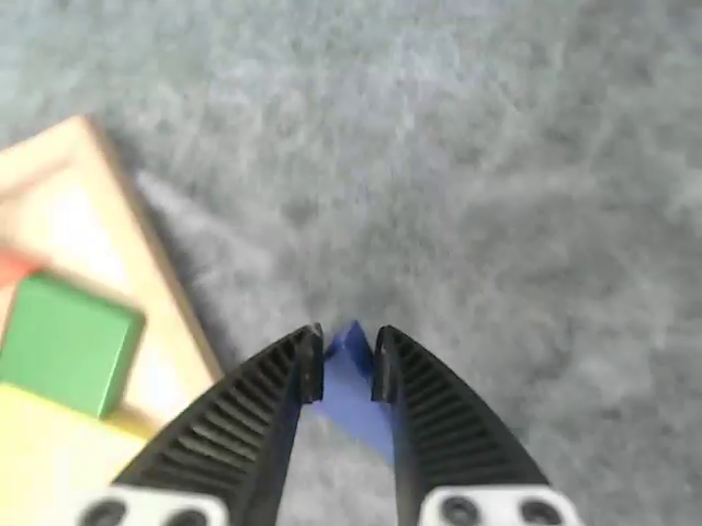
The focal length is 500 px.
[request] Give me the depth of the green square block at column 67, row 346.
[reply] 15.1 cm
[request] I want to know how far the square wooden tray at column 154, row 248 is from the camera.
[reply] 15.0 cm
[request] what is distance of point column 187, row 472 to the camera
[reply] 8.0 cm
[request] What's the depth of point column 684, row 444 in this frame?
[reply] 14.9 cm
